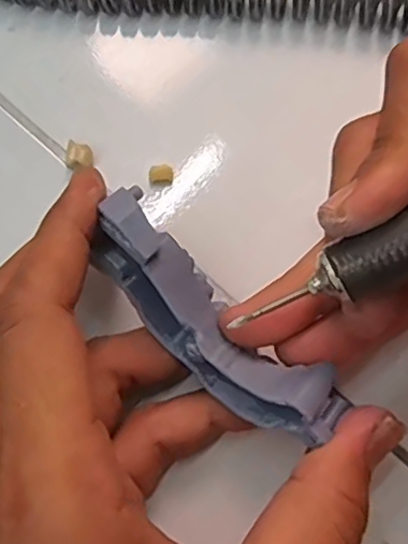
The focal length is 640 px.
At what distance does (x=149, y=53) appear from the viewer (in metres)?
0.242

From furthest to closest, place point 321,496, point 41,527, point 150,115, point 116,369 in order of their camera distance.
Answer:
1. point 150,115
2. point 116,369
3. point 321,496
4. point 41,527

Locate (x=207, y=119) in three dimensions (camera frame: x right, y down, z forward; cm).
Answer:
(0.1, -5.8, 24.1)

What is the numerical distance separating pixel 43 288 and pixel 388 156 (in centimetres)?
9.0

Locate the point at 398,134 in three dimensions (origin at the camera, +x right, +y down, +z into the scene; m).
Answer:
(0.047, -0.033, 0.157)

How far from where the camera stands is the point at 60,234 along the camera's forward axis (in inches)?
6.61

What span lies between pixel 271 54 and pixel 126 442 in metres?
0.152

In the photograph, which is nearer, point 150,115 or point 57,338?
point 57,338

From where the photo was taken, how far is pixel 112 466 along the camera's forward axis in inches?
5.92

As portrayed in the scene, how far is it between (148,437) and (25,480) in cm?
6.1

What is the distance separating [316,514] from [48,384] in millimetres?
73

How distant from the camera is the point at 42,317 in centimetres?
15.5

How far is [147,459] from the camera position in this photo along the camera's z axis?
19.8 centimetres

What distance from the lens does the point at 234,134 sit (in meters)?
0.240

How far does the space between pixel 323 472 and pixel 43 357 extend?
0.077m

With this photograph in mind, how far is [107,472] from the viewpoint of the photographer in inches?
5.84

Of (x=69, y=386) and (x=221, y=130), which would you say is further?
(x=221, y=130)

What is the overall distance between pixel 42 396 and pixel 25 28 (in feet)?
0.519

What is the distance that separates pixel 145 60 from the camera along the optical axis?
0.242 m

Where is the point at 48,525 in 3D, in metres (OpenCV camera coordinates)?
(-0.033, 0.053, 0.139)

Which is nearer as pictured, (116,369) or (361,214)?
(361,214)

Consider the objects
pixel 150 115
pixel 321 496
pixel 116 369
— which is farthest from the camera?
pixel 150 115

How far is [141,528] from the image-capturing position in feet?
0.493
